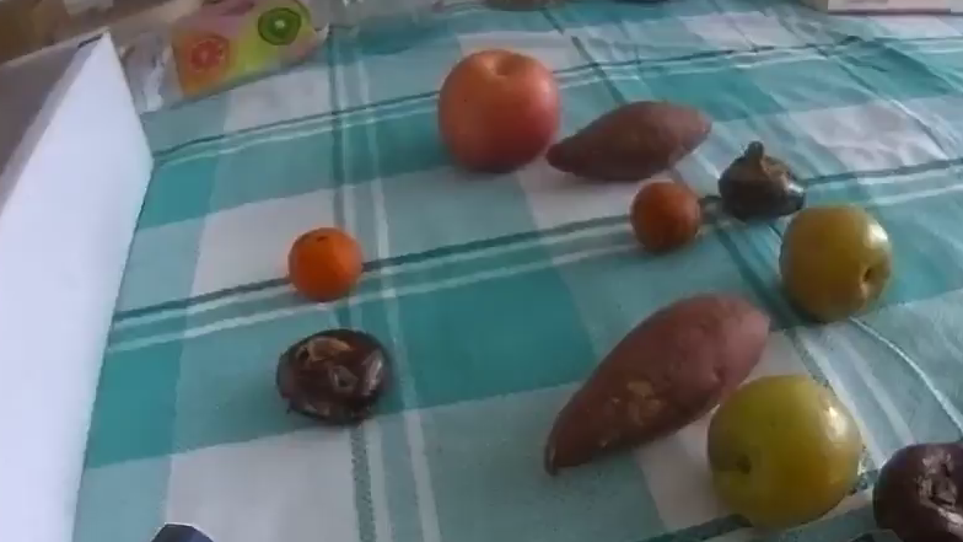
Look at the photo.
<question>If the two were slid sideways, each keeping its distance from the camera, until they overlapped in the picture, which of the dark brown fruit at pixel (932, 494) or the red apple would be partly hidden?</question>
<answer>The red apple.</answer>
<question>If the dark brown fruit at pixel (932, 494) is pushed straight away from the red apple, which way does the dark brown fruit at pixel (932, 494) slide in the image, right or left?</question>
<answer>Right.</answer>
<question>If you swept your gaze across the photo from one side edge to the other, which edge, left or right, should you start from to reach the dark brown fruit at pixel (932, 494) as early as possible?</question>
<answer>Right.</answer>
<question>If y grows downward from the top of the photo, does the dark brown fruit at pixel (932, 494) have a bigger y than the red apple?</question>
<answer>Yes.</answer>
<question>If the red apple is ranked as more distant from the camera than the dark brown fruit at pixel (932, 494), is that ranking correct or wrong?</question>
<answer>Correct.</answer>
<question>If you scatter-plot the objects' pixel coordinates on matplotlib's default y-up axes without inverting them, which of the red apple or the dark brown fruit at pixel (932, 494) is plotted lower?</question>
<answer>The red apple.</answer>
